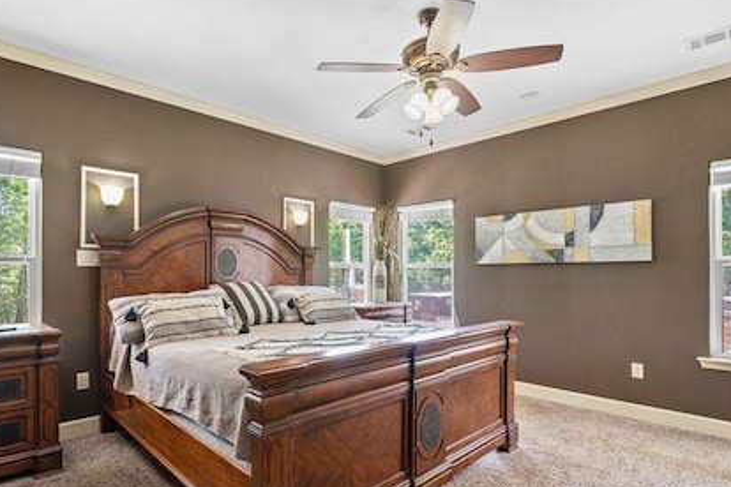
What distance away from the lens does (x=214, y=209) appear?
3821 millimetres

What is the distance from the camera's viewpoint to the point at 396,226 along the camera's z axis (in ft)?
18.4

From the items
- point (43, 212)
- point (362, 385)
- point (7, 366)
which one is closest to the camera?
point (362, 385)

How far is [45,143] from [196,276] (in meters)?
1.43

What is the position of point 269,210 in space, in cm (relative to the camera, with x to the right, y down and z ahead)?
(-100, -32, 450)

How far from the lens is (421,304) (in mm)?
5409

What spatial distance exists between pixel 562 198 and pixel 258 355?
3.31 m

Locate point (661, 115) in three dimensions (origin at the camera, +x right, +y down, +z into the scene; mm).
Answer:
(2315, -991, 3876)

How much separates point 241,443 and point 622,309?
3.48 m

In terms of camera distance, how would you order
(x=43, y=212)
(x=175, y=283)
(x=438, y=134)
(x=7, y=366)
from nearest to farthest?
(x=7, y=366) < (x=43, y=212) < (x=175, y=283) < (x=438, y=134)

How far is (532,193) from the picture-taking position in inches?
178

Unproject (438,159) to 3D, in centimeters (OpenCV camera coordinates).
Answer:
(80, -93, 529)

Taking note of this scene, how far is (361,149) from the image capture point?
548cm

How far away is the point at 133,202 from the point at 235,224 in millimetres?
872

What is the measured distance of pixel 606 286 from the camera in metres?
4.03

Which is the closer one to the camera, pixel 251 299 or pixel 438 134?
pixel 251 299

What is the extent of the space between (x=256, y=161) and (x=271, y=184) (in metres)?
0.27

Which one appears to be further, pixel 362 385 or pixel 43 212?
pixel 43 212

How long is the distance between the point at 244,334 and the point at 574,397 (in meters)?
3.01

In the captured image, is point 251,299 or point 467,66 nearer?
point 467,66

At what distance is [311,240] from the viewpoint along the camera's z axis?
493 centimetres

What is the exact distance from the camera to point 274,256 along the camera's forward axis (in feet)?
14.1

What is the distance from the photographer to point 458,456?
2507 mm
